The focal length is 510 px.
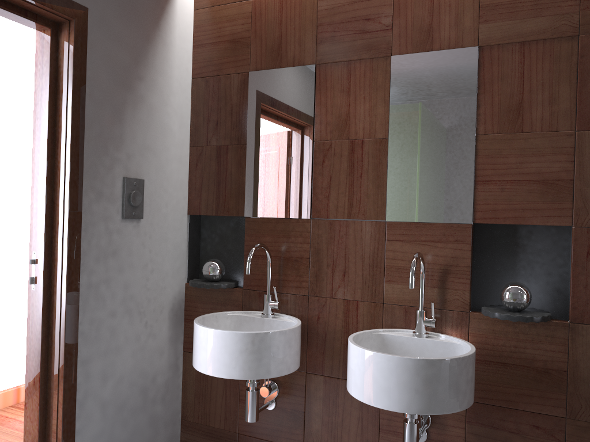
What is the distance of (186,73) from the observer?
234cm

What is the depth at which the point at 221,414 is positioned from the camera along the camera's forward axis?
228 cm

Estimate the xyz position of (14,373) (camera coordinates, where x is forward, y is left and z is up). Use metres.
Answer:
(3.33, 1.83, -1.00)

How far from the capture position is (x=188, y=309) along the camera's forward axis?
237 cm

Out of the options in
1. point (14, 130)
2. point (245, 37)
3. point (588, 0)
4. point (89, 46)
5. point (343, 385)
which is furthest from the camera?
point (14, 130)

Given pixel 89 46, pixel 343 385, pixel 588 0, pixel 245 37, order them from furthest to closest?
pixel 245 37, pixel 343 385, pixel 89 46, pixel 588 0

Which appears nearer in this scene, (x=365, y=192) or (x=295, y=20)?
(x=365, y=192)

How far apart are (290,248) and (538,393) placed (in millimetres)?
1051

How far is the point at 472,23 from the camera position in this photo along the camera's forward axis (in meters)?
1.84

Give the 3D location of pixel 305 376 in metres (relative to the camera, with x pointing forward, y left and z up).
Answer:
(2.11, -0.04, -0.64)

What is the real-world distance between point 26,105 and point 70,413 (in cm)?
233

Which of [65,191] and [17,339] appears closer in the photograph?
[65,191]

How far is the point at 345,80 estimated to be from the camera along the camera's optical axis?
2.05 meters

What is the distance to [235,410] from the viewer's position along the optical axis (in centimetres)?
225

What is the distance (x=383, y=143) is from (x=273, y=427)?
1.27m

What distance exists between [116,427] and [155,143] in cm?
116

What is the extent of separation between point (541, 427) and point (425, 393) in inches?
21.0

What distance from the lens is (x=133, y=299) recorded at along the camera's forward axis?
81.8 inches

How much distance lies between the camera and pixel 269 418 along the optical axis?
2.17 meters

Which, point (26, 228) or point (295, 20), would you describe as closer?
point (295, 20)

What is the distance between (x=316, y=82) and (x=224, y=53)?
0.49 m

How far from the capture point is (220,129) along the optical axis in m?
2.30

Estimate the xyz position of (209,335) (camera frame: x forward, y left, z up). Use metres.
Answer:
(1.82, 0.30, -0.41)
